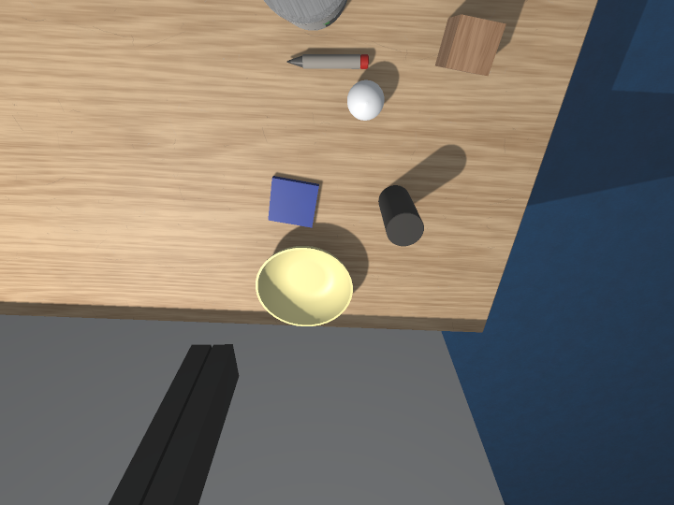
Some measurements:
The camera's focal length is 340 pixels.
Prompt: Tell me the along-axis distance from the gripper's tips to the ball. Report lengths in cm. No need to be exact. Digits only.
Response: 30

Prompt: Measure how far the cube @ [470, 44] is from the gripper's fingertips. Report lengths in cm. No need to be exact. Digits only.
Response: 35

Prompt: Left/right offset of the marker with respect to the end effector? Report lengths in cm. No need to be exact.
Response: right 4

